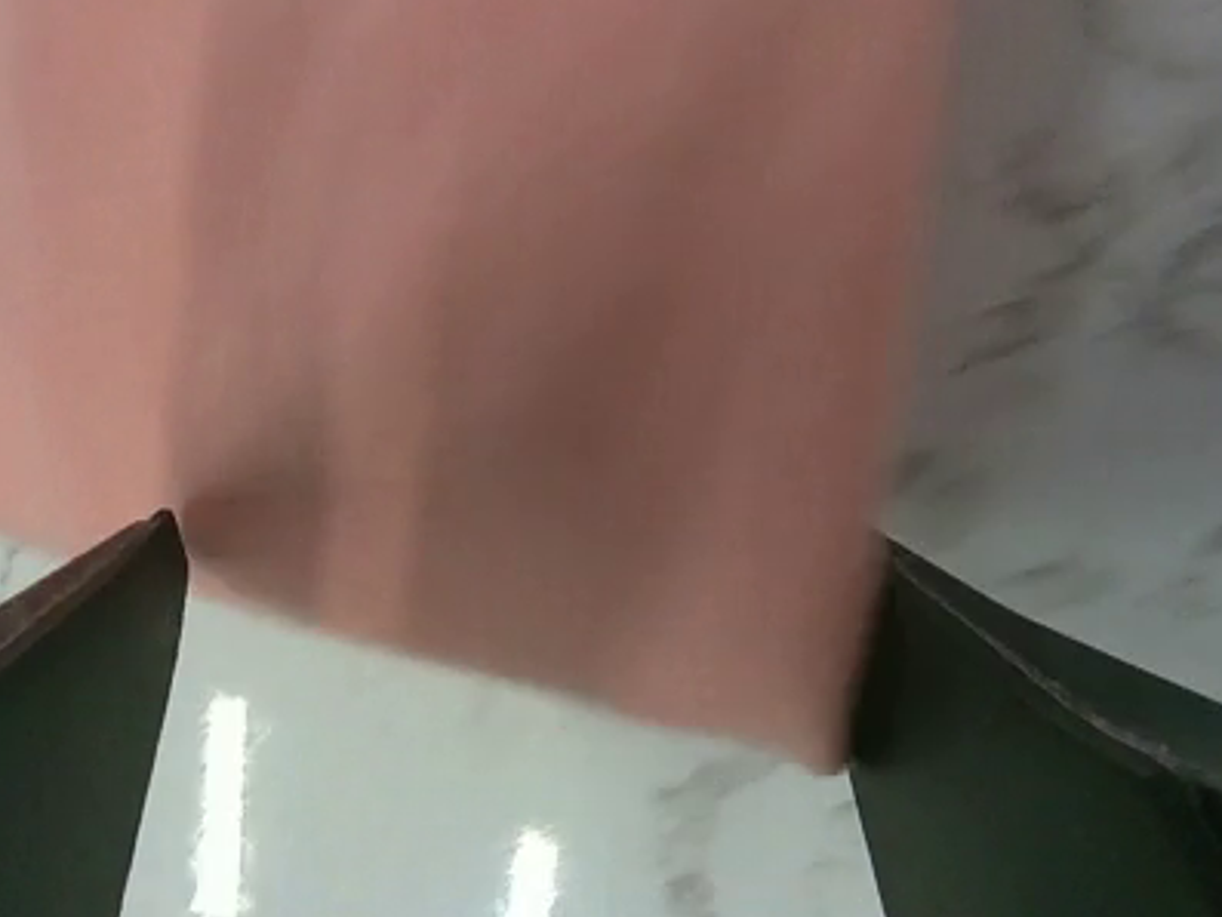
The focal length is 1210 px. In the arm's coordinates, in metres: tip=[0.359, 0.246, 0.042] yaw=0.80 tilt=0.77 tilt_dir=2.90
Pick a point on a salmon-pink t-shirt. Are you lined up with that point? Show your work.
Salmon-pink t-shirt: at (272, 106)
Where the gripper would land if lowered straight down: (530, 528)
Error right in the image ≈ -0.037 m
Error up in the image ≈ 0.054 m
Image right, in the arm's axes = (cos(yaw), sin(yaw)) = (cos(0.80), sin(0.80)) = (0.697, 0.717)
Image up, in the arm's axes = (-sin(yaw), cos(yaw)) = (-0.717, 0.697)
Move = error right × image right + error up × image up = -0.037 × (0.697, 0.717) + 0.054 × (-0.717, 0.697) = (-0.065, 0.011) m
Target = tip + move = (0.359, 0.246) + (-0.065, 0.011) = (0.294, 0.257) m
Length of the move = √((-0.065)² + 0.011²) = 0.066 m
Lined up (within 0.02 m)? 0.066 ≥ 0.02, so no
